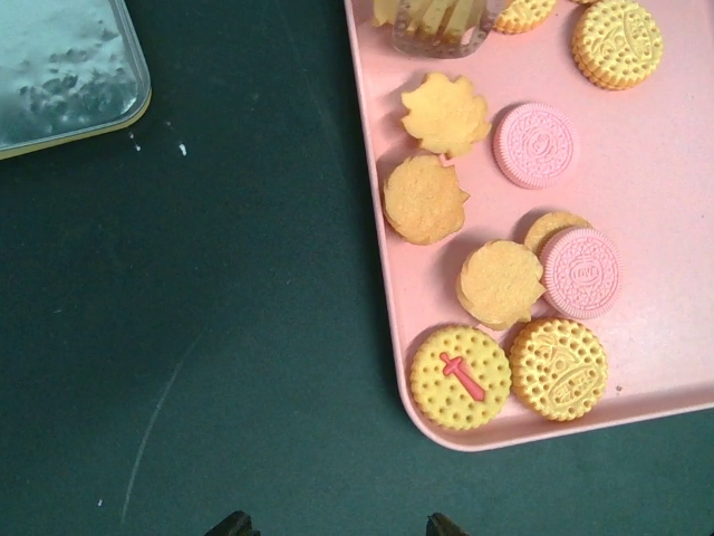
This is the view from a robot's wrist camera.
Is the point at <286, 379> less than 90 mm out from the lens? Nope.
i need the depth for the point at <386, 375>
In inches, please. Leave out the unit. 9.1
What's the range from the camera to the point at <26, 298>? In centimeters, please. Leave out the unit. 20.9
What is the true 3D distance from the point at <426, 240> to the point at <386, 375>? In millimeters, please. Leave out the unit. 66
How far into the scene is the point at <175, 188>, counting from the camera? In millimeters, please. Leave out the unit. 224
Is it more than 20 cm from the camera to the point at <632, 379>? Yep.
